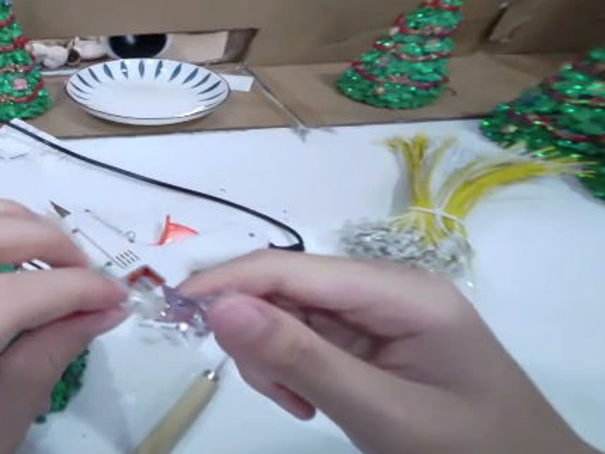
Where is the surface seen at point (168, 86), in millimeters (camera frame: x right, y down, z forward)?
(-129, -204, 478)

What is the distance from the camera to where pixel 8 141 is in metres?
0.356

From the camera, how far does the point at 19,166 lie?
342 mm

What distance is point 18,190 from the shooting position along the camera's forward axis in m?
0.320

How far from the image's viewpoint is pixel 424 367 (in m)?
0.152

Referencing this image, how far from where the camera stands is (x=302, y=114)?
1.729 ft

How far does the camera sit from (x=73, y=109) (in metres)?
0.428

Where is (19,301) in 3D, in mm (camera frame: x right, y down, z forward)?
(-57, 25, 90)

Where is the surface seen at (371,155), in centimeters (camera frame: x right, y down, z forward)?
(6.2, -9.0, 48.6)

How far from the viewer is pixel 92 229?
0.968 feet

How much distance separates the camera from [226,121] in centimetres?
47.8

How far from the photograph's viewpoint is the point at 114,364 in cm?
26.0

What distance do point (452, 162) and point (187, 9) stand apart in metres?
0.340
